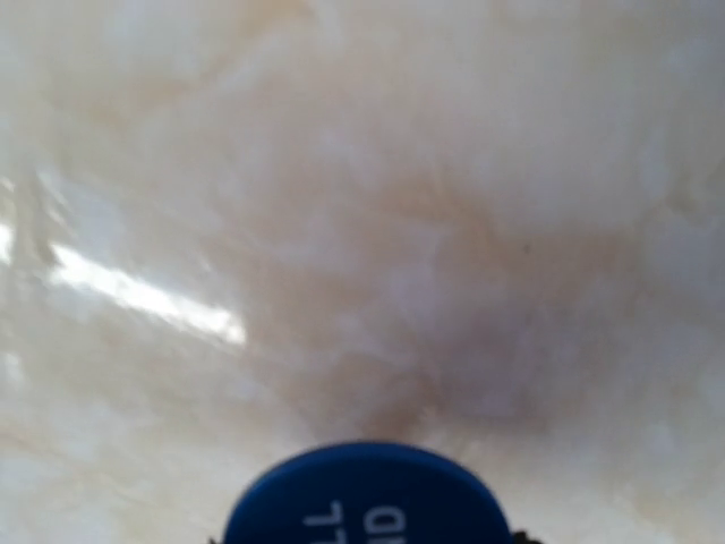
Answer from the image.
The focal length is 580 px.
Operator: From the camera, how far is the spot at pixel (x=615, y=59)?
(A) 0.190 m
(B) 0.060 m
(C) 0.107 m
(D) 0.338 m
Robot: C
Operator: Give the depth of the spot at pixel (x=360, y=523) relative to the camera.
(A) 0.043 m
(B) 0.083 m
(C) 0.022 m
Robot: B
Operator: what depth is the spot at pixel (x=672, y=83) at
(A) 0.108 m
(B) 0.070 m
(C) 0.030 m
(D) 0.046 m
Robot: A
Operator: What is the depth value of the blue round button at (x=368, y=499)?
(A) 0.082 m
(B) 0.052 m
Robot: A
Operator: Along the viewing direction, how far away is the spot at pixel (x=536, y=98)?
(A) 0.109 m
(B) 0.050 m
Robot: A
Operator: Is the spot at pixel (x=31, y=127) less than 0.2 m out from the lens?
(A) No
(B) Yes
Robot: B
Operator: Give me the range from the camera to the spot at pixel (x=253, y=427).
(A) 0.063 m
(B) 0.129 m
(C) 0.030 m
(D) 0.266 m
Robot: B
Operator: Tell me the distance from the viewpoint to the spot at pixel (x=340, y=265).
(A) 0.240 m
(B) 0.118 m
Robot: B
